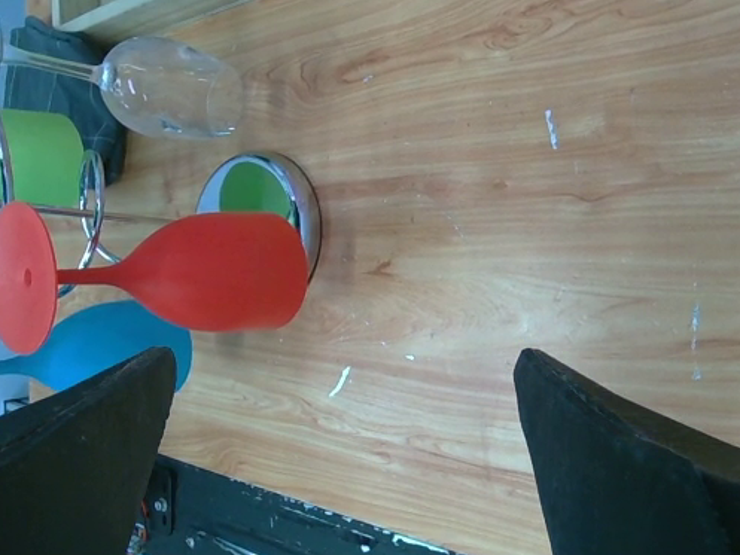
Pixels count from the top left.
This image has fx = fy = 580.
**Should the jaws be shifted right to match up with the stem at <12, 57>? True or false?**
False

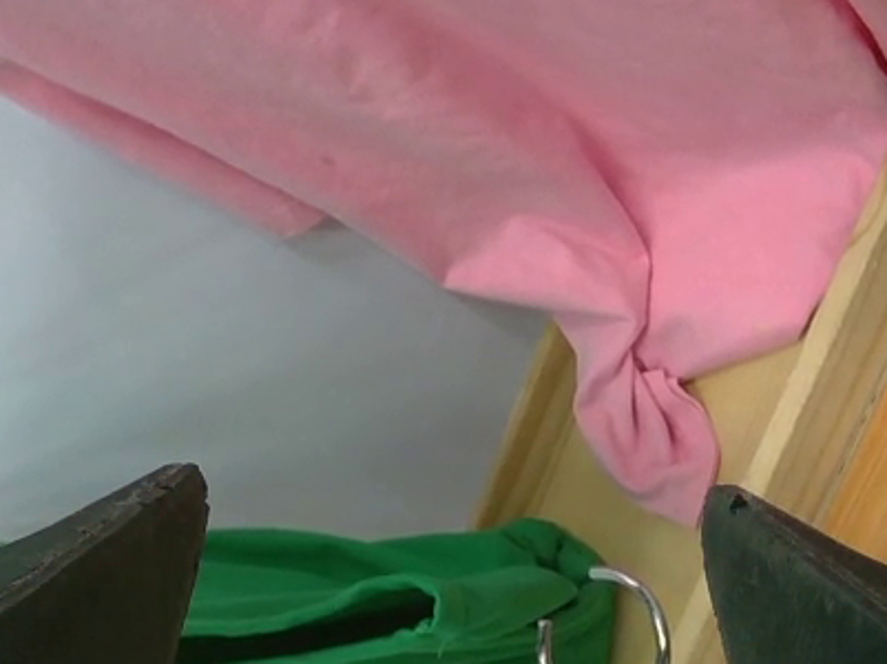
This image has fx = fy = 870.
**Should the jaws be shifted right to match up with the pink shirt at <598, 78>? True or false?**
True

